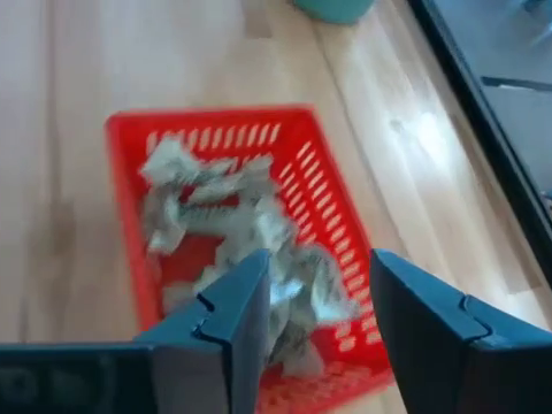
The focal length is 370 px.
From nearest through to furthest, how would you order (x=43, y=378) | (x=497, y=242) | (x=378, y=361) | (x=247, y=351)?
(x=43, y=378) < (x=247, y=351) < (x=378, y=361) < (x=497, y=242)

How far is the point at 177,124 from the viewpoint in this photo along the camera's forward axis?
192mm

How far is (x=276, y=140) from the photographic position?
0.746 feet

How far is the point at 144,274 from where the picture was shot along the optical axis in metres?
0.153

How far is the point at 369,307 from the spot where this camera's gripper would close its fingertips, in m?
0.094

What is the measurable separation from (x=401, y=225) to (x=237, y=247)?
0.439ft

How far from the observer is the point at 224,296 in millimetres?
77

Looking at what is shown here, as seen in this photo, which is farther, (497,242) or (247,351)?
(497,242)

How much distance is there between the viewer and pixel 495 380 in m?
0.050

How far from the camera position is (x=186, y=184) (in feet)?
0.670

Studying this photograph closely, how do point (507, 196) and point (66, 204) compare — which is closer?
point (66, 204)

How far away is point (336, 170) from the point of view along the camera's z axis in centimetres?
20.4

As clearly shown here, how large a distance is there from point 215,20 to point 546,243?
33.0 cm

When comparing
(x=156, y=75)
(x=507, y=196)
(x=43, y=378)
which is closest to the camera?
(x=43, y=378)

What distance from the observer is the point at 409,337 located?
7.8 cm

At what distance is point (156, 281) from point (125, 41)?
0.181 meters

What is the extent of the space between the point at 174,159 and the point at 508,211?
0.935 feet

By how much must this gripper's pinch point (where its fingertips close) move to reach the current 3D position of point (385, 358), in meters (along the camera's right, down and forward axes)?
(0.037, 0.055, 0.069)

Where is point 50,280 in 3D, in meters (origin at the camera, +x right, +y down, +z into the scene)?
(-0.112, 0.036, 0.191)

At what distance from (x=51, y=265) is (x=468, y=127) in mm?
356

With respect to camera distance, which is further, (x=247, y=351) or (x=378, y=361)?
(x=378, y=361)

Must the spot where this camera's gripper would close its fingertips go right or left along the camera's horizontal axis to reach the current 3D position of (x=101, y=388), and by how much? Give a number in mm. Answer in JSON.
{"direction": "left", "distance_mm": 32}

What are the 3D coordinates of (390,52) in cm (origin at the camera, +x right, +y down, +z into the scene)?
(11.5, -15.5, 36.9)

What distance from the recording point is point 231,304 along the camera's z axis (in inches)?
2.88

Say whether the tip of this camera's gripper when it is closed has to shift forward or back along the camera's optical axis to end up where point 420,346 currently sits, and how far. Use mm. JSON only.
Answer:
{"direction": "back", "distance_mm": 35}

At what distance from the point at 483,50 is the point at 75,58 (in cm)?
249.0

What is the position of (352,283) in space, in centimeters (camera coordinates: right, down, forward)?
(4.1, 4.1, 19.8)
